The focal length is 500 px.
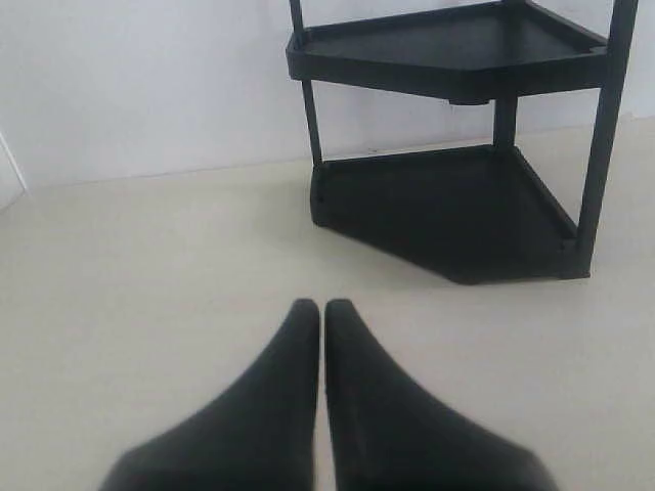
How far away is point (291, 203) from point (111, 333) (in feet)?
0.807

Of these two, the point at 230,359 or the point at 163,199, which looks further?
the point at 163,199

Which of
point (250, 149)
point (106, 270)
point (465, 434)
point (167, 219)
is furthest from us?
point (250, 149)

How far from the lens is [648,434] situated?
0.969 feet

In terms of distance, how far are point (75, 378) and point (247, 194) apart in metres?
0.297

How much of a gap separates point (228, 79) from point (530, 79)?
0.407 metres

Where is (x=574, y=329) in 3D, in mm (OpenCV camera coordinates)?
(182, 78, 372)

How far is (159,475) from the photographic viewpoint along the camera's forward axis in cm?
5.0

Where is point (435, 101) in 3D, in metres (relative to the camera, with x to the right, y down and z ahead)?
(0.142, -0.157, 0.653)

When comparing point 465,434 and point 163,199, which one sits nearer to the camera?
point 465,434

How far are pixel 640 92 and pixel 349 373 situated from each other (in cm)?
69.6

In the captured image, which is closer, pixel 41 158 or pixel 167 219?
pixel 167 219

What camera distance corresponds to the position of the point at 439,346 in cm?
37.4

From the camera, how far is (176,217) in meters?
0.605

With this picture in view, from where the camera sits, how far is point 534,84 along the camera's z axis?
13.38 inches

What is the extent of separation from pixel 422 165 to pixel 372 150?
3.58 inches

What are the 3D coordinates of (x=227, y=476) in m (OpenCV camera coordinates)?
(-0.010, 0.025, 0.050)

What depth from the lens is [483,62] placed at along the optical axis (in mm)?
350

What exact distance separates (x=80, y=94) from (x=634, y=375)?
2.192ft

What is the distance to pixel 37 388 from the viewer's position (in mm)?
397

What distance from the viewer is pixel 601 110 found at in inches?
13.90

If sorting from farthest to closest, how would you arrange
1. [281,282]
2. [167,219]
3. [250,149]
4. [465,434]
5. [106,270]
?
[250,149]
[167,219]
[106,270]
[281,282]
[465,434]

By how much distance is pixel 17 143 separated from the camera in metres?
0.700
